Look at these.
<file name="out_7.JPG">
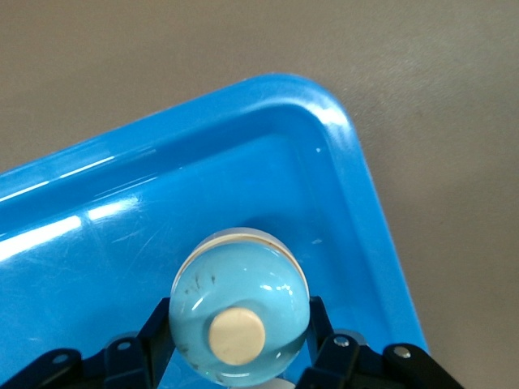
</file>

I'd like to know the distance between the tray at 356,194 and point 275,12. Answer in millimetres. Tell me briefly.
From the tray at 356,194 to point 275,12 it is 107 millimeters.
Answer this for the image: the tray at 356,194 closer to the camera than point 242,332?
no
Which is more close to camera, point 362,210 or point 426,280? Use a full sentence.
Looking at point 362,210 and point 426,280, what sits nearer the lens is point 362,210.
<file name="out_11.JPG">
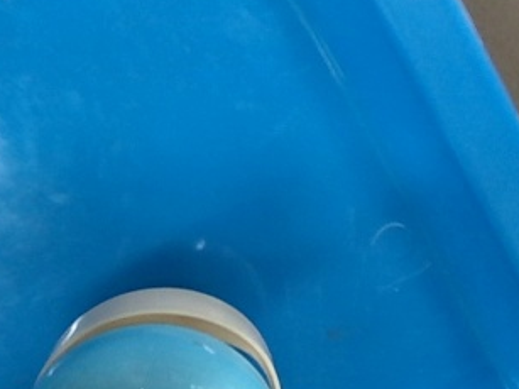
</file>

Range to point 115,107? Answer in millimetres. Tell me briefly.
The picture puts point 115,107 at a depth of 160 millimeters.
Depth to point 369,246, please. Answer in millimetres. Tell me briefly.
The distance from the camera to point 369,246 is 169 millimeters.
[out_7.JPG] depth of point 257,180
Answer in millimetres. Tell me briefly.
Looking through the camera, point 257,180 is about 172 millimeters away.
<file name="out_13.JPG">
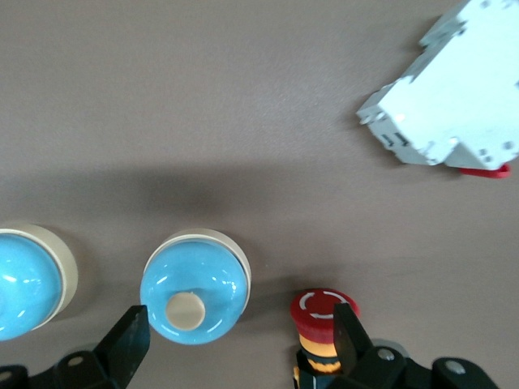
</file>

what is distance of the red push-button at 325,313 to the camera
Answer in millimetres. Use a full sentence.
The z-distance from the camera to the red push-button at 325,313 is 171 millimeters.
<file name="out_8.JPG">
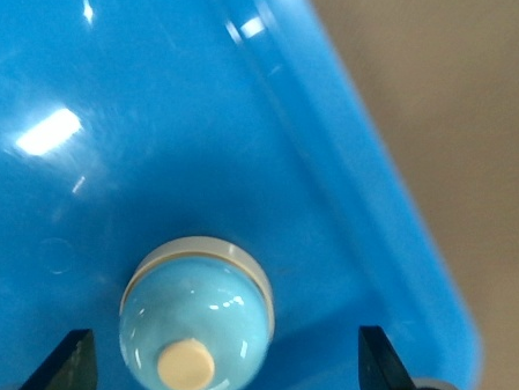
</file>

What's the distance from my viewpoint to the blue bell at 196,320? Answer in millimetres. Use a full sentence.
In this image, the depth of the blue bell at 196,320 is roughly 161 millimeters.
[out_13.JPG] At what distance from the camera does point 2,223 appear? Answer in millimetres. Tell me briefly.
The depth of point 2,223 is 186 millimeters.
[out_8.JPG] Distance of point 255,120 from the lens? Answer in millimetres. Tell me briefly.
Point 255,120 is at a depth of 178 millimeters.
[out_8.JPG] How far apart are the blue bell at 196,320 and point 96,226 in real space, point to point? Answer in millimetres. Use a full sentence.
The estimated distance from point 96,226 to the blue bell at 196,320 is 64 millimeters.
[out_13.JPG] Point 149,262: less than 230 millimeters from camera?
yes
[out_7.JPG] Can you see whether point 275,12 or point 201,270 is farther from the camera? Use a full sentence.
Between point 275,12 and point 201,270, the more distant from the lens is point 275,12.
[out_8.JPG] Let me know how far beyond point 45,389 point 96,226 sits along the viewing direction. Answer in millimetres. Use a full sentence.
Along the depth axis, point 96,226 lies beyond point 45,389 by 75 millimeters.
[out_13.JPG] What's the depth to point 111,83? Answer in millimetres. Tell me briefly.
The range from the camera to point 111,83 is 175 millimeters.
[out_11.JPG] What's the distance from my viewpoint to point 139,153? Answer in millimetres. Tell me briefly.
Point 139,153 lies at roughly 162 millimeters from the camera.
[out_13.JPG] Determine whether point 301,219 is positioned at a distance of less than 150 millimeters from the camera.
no
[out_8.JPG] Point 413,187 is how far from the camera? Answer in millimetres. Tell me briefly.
The picture puts point 413,187 at a depth of 189 millimeters.
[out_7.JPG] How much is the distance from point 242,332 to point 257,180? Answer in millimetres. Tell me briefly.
The Euclidean distance from point 242,332 to point 257,180 measures 82 millimeters.
